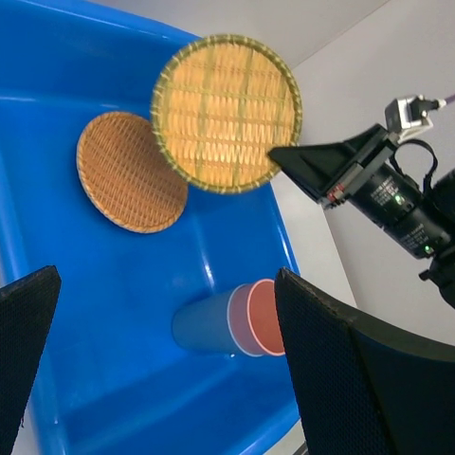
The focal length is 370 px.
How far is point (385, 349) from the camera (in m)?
0.070
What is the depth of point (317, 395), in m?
0.100
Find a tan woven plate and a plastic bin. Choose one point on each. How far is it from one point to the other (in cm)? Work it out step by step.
Tan woven plate: at (227, 103), depth: about 42.7 cm
Plastic bin: at (41, 65), depth: about 44.2 cm
Offset across the image: about 22.6 cm
Depth offset = 44.2 - 42.7 = 1.5 cm
Distance = sqrt(offset across the image^2 + depth offset^2) = sqrt(22.6^2 + 1.5^2) = 22.6 cm
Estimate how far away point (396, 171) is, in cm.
41.1
